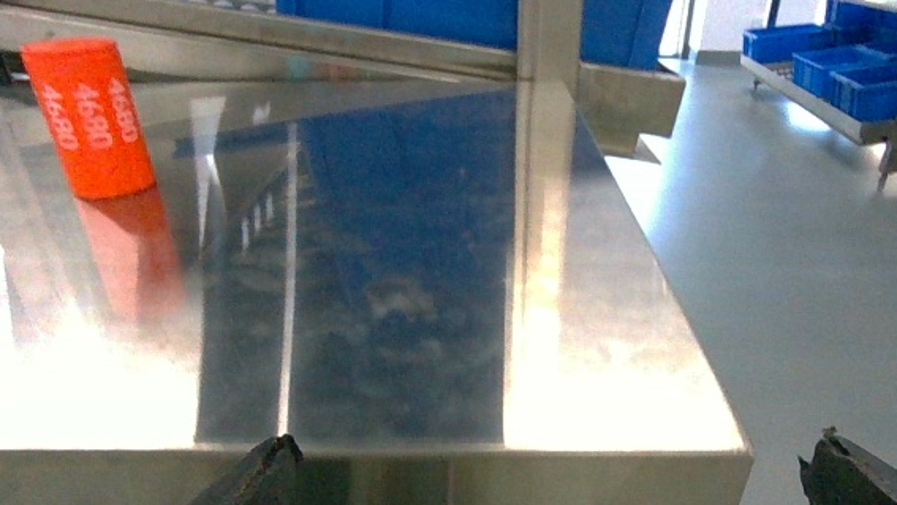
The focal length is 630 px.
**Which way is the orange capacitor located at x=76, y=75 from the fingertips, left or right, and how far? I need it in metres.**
0.237 m to the left

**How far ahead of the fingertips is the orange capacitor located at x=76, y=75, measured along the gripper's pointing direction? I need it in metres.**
0.280 m

